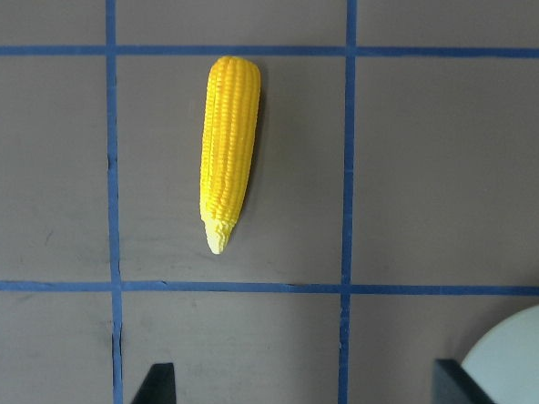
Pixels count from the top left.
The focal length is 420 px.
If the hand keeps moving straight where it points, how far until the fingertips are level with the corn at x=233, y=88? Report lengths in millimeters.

about 241 mm

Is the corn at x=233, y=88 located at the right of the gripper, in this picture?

nope

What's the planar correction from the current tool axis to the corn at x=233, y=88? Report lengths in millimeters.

43 mm to the left, then 153 mm up

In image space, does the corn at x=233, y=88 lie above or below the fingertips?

above

